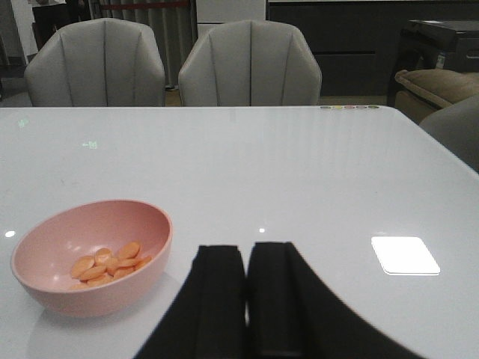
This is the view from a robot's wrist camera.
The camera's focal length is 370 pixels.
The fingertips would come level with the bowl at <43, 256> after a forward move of 0.181 metres.
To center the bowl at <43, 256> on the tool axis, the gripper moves 0.175 metres left and 0.115 metres down.
